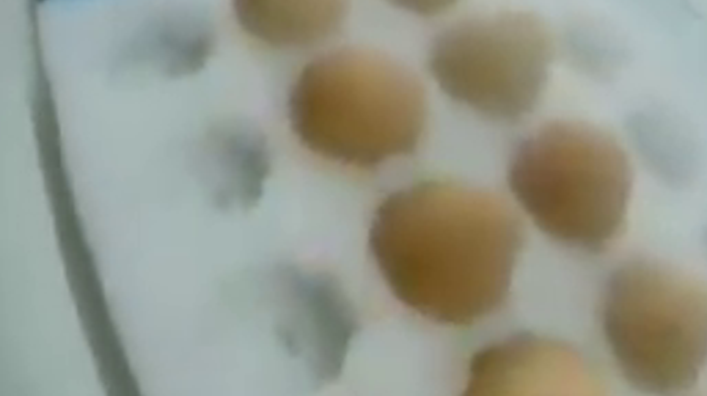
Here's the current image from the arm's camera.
<question>The pale brown egg near (359, 94) — how wide is it in reality?</question>
<answer>39 mm</answer>
<question>Width of the tan egg near (444, 237) please.</question>
<answer>39 mm</answer>
<question>How far away does the pale brown egg near (359, 94) sit from the point where this was shot?</question>
<answer>167 mm</answer>
